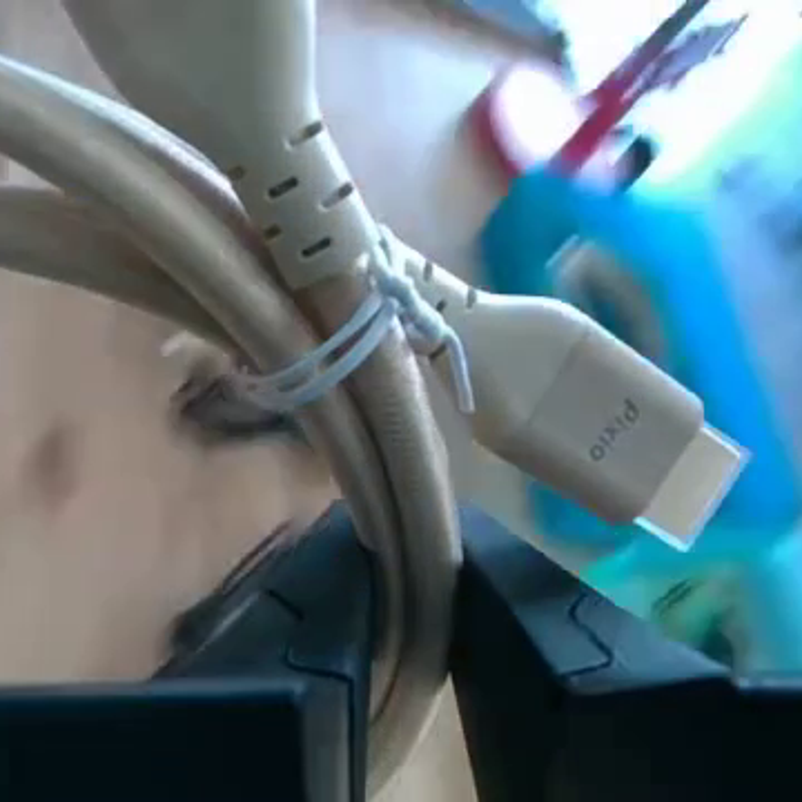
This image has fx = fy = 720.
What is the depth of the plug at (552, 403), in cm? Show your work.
Physical span: about 1.9 cm
Edges: (515, 463), (601, 327)
Apparent span = sqrt((601 - 515)^2 + (463 - 327)^2) = 161 px
Depth = focal length * physical span / apparent span = 720 * 1.9 / 161 = 8.5 cm
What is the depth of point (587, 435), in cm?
8.8
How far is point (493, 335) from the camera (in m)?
0.084
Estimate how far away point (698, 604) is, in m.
0.484
